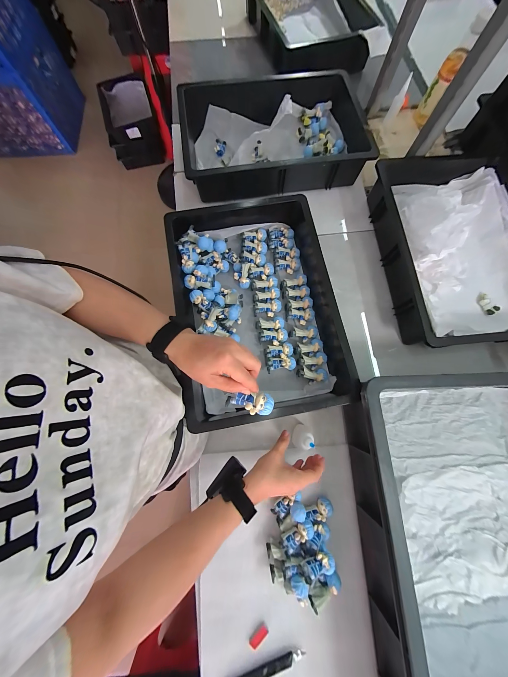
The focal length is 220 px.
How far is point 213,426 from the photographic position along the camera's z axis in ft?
1.23

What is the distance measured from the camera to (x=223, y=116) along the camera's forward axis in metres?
0.62

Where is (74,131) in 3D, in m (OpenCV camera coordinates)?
(-1.251, -1.447, 1.551)

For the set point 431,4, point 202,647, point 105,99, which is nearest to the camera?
point 202,647

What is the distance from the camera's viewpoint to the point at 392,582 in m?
0.33

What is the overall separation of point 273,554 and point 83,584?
0.31m

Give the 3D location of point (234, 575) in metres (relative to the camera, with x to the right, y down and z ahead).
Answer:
(-0.035, 0.432, 0.405)

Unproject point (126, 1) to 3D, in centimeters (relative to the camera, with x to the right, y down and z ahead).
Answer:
(-52.6, -138.7, 91.5)

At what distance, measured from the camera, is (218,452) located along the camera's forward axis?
44.6 centimetres

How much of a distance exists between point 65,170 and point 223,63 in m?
1.57

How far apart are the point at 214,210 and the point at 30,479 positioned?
0.50 m

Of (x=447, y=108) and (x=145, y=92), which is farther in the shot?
(x=145, y=92)

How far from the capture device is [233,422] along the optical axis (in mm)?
377

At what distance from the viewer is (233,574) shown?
40.6 cm

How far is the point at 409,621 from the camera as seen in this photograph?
30.0 cm

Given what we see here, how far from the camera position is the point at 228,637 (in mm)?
376

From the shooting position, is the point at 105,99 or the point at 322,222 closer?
the point at 322,222

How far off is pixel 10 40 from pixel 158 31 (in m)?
0.94

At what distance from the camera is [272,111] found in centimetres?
61.9

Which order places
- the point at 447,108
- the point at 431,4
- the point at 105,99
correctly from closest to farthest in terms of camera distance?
the point at 447,108 < the point at 431,4 < the point at 105,99

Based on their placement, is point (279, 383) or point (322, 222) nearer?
point (279, 383)

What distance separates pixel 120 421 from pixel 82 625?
209mm

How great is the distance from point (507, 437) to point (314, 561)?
18.09 inches
